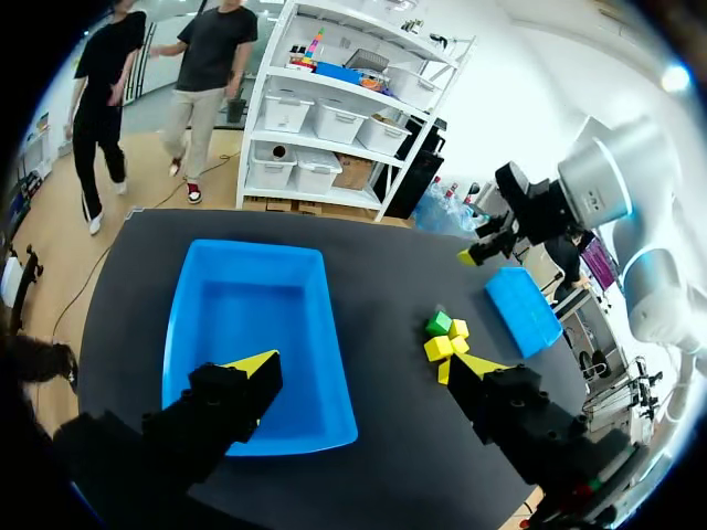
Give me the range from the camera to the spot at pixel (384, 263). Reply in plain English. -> About 44.6 centimetres.
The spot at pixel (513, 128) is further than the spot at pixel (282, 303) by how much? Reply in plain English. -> Close to 165.9 centimetres.
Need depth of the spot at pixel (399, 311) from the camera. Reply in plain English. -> It's 37.9 centimetres away.
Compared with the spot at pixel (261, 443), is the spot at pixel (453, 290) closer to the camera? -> no
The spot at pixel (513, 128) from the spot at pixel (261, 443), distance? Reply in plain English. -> That's roughly 318.8 centimetres.
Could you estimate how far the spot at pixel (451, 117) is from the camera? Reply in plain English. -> Approximately 180.4 centimetres.
